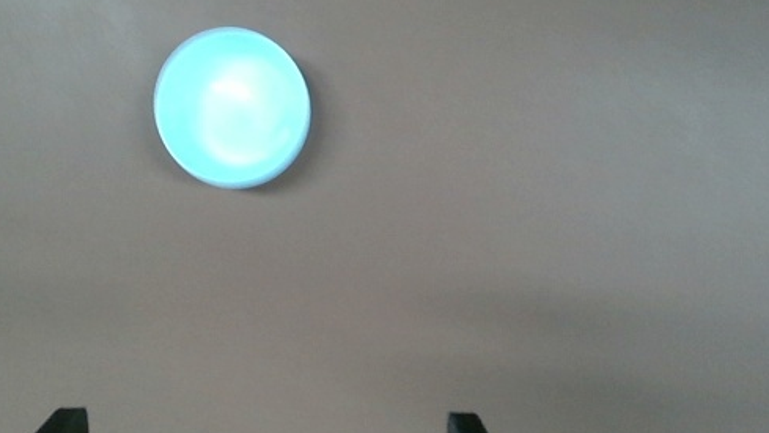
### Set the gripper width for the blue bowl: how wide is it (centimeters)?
about 12.3 cm

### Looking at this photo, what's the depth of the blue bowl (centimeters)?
about 49.9 cm

